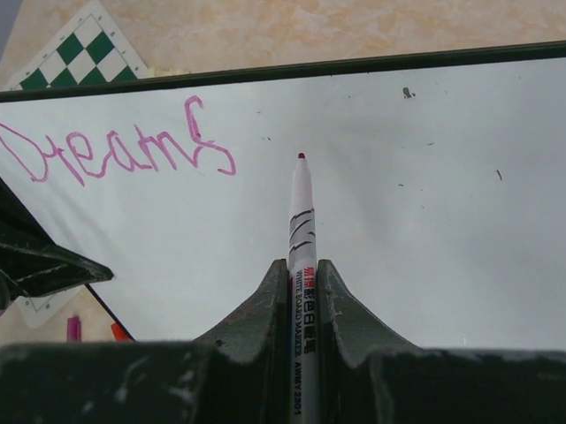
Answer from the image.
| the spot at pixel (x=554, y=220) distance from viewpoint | 0.186 metres |
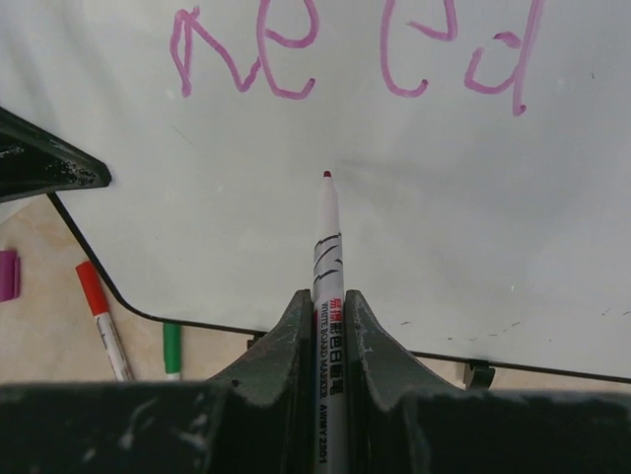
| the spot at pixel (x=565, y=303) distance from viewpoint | 0.217 metres |
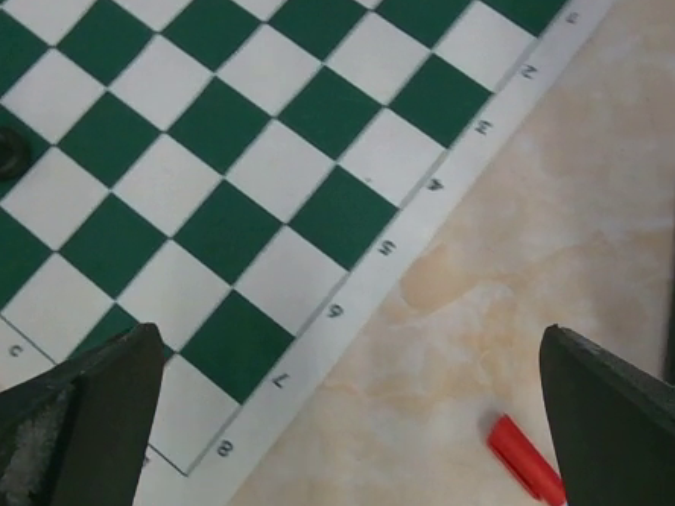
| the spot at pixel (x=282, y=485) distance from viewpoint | 0.273 metres |
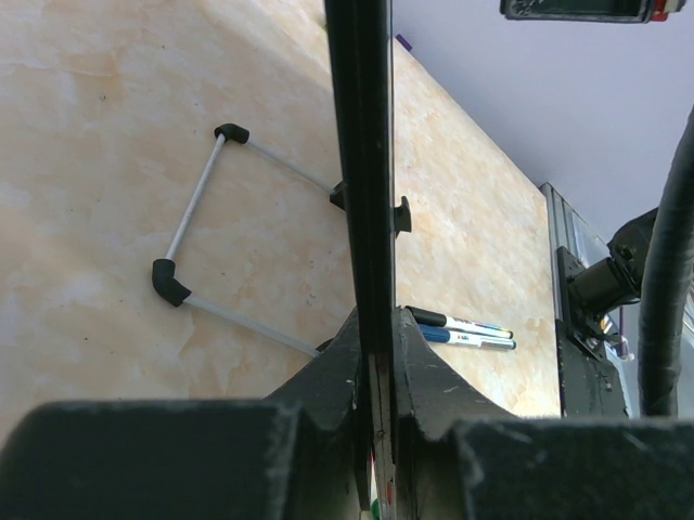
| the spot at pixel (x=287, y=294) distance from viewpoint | 0.294 metres |
